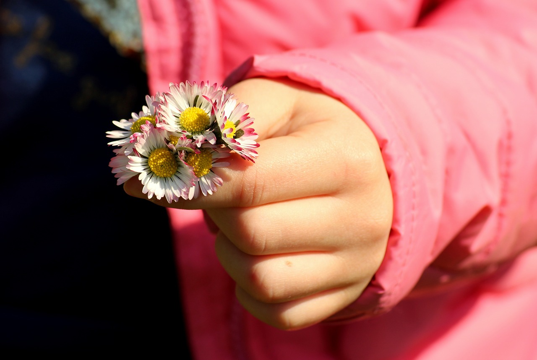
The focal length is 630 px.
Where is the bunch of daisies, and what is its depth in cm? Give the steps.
Location: (182, 141)
Edges: (111, 168), (248, 114)
Size in pixels = √((248 − 111)² + (168 − 114)²) = 147 px
Physical size ≈ 4.1 cm
Distance from the camera = focal length × physical size ÷ size in pixels = 630 × 4.1 ÷ 147 = 17.6 cm
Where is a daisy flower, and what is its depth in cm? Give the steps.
Location: (160, 166)
Edges: (141, 136), (183, 198)
Size in pixels = √((183 − 141)² + (198 − 136)²) = 75 px
Physical size ≈ 2.1 cm
Distance from the camera = focal length × physical size ÷ size in pixels = 630 × 2.1 ÷ 75 = 17.6 cm
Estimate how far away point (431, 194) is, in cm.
23.2
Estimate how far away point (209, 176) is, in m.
0.175
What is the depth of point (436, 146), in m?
0.235
